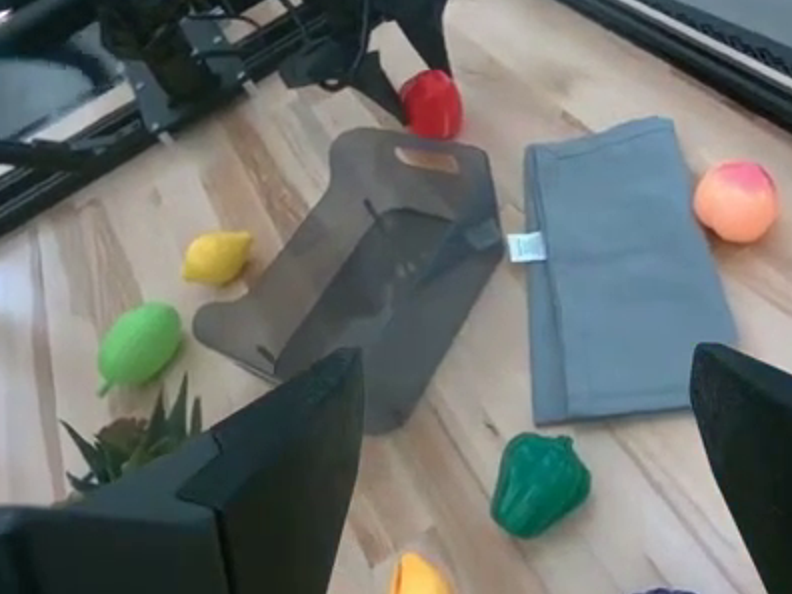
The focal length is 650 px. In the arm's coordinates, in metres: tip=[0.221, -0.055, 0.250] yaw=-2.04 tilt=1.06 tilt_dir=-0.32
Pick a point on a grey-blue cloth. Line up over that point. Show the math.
Grey-blue cloth: pixel (629, 305)
Going straight down, the gripper lands: below the image
Offset right in the image ≈ 0.025 m
Offset up in the image ≈ 0.180 m
Image right, in the arm's axes = (cos(yaw), sin(yaw)) = (cos(-2.04), sin(-2.04)) = (-0.452, -0.892)
Image up, in the arm's axes = (-sin(yaw), cos(yaw)) = (0.892, -0.452)
Move = offset right × image right + offset up × image up = 0.025 × (-0.452, -0.892) + 0.180 × (0.892, -0.452) = (0.149, -0.104) m
Target = tip + move = (0.221, -0.055) + (0.149, -0.104) = (0.370, -0.159) m
Length of the move = √(0.149² + (-0.104)²) = 0.182 m
Lined up before moving (within 0.02 m)? 0.182 ≥ 0.02, so no
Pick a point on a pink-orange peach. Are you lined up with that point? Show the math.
Pink-orange peach: pixel (735, 197)
Going straight down, the gripper lands: below the image
Offset right in the image ≈ 0.100 m
Offset up in the image ≈ 0.229 m
Image right, in the arm's axes = (cos(yaw), sin(yaw)) = (cos(-2.04), sin(-2.04)) = (-0.452, -0.892)
Image up, in the arm's axes = (-sin(yaw), cos(yaw)) = (0.892, -0.452)
Move = offset right × image right + offset up × image up = 0.100 × (-0.452, -0.892) + 0.229 × (0.892, -0.452) = (0.159, -0.193) m
Target = tip + move = (0.221, -0.055) + (0.159, -0.193) = (0.380, -0.248) m
Length of the move = √(0.159² + (-0.193)²) = 0.250 m
Lined up (within 0.02 m)? 0.250 ≥ 0.02, so no
